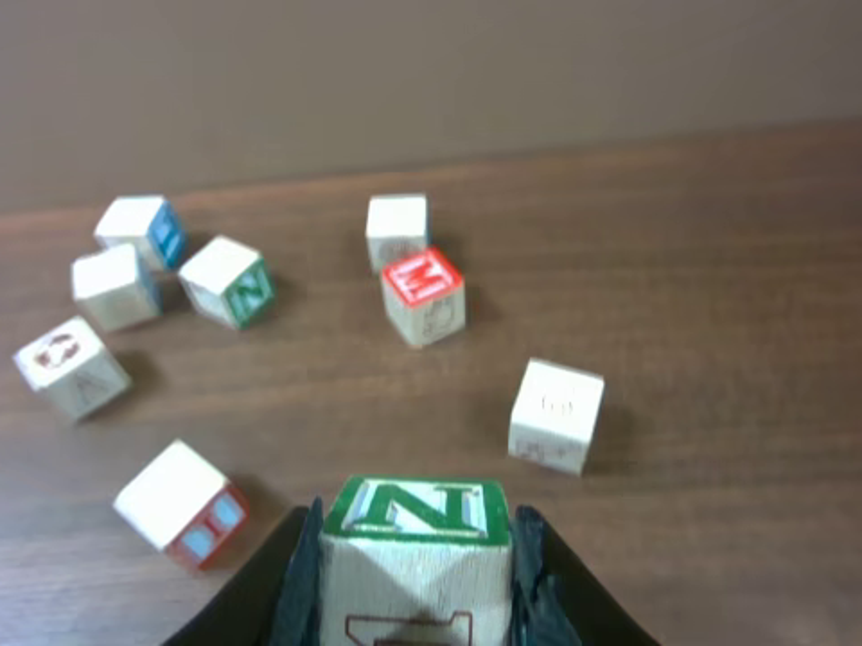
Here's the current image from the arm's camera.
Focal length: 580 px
[request] Does a 0.01 m opening suffice to grasp the pale cube at pixel x=559, y=393 across its width? True or false?
[reply] False
[request] Need depth of the pale cube at pixel x=559, y=393 from the camera.
[reply] Approximately 0.229 m
[request] I need the actual distance from the pale cube at pixel x=559, y=393 to the red-banded cube at pixel x=424, y=288, not the on-screen one.
[reply] Approximately 0.081 m
[request] the depth at the blue-marked cube at pixel x=140, y=221?
[reply] Approximately 0.321 m
